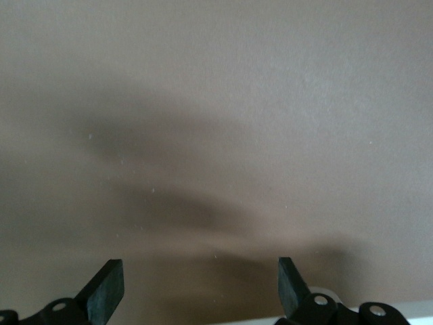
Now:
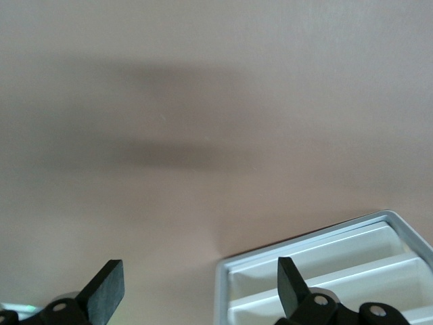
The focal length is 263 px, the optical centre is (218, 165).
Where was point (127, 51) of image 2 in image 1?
[62, 12]
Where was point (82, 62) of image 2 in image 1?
out of view
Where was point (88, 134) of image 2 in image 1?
out of view
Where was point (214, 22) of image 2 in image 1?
[216, 16]
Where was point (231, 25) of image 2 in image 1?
[240, 29]
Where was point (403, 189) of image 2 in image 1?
out of view
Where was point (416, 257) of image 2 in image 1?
out of view
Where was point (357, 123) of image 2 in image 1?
[383, 230]
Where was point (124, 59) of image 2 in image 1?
[53, 25]
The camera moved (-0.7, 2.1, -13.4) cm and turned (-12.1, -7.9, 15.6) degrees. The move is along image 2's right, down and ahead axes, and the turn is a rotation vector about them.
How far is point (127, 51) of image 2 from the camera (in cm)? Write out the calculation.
Same point in image 1: (62, 12)
Lens distortion: small
Corrected for the turn = (62, 12) rotated by (12.1, 7.9, -15.6) degrees = (47, -6)
Parallax in x = 47 − 127 = -80 px
Pixels from centre = 47 − 218 = -171 px
Depth = (focal length × move right − pixels from centre × move ahead) / parallax = (263 × (-0.7) − (-171) × (-13.4)) / (-80) = (-184.1 − 2291.4) / (-80) = -2475.5 / (-80) = 30.9 cm
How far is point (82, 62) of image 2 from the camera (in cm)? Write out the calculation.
Same point in image 1: out of view, so can't triangulate
Depth by eye ≈ 31.4 cm
